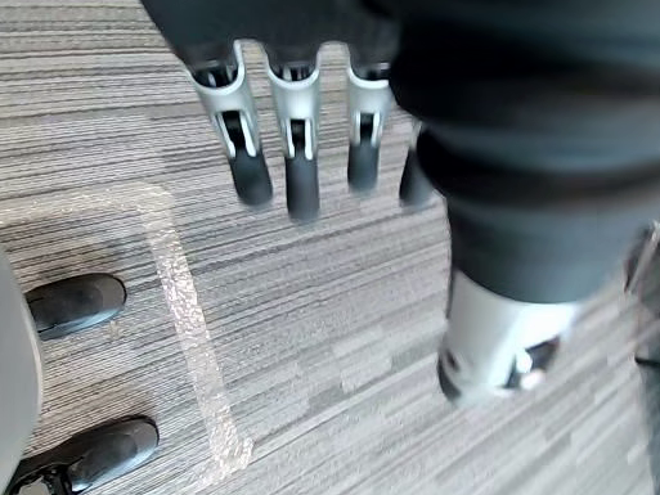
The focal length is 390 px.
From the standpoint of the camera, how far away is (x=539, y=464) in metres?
0.897

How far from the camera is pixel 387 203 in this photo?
28.75 inches

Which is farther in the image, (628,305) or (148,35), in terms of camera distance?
(628,305)

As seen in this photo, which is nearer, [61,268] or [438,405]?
[61,268]

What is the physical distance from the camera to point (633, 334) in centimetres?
115.3

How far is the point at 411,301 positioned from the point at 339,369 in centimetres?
19.5

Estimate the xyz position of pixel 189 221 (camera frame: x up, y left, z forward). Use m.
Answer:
(0.037, 0.198, 0.557)

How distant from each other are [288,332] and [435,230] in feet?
1.213

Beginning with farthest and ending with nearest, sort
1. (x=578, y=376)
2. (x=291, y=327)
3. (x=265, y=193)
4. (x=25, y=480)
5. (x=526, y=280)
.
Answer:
(x=578, y=376), (x=291, y=327), (x=25, y=480), (x=265, y=193), (x=526, y=280)

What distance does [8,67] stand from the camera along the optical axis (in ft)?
1.542

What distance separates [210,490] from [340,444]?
0.691 ft

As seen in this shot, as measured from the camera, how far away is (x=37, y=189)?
1.562 feet

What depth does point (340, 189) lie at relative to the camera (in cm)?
68.2

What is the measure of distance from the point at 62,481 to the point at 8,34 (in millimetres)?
523

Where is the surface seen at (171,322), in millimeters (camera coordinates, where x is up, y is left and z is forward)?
(-102, 215, 537)

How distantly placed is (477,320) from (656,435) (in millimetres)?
1574

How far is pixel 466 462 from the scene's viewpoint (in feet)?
2.573

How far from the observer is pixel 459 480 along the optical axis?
771 mm

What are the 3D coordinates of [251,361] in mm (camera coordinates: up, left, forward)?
(-171, 117, 584)

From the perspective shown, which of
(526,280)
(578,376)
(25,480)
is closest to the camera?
(526,280)

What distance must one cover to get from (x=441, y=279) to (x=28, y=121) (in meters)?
0.700

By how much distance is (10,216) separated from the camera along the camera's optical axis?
0.462 m

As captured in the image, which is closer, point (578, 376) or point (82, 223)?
point (82, 223)
